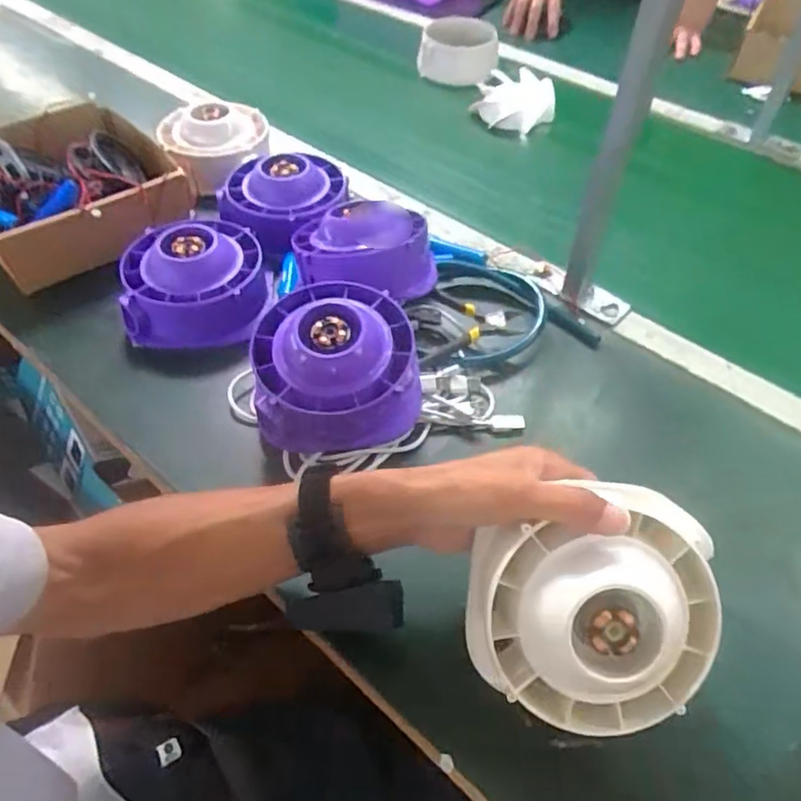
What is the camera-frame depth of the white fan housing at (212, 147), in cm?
76.8
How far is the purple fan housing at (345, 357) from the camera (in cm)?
51.9
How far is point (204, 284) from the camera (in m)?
0.576
